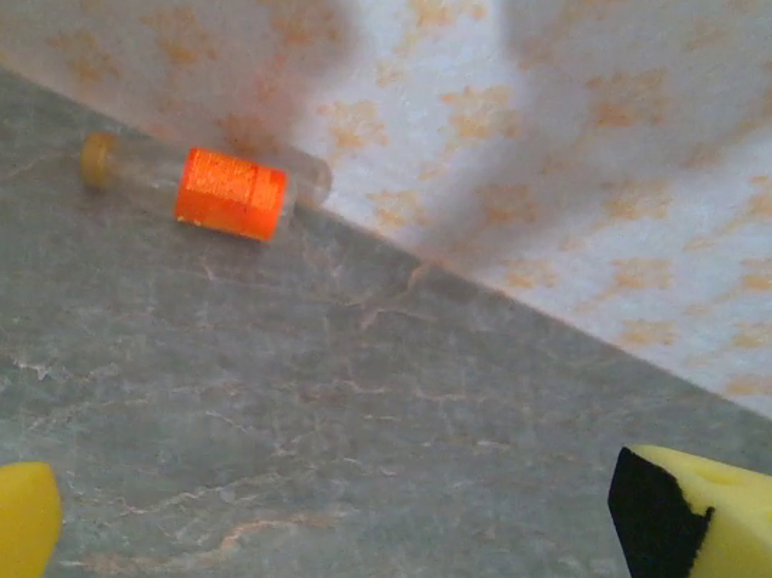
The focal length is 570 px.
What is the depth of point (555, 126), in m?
0.395
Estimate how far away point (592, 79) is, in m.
0.360
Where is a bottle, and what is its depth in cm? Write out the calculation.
Pixel: (206, 188)
Edge pixels: (82, 154), (292, 211)
Size in pixels = sqrt((292 - 82)**2 + (211 - 154)**2) = 218 px
Actual size ~ 15.7 cm
Depth = focal length * actual size / size in pixels = 570 * 15.7 / 218 = 41.1 cm
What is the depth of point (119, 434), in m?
0.364
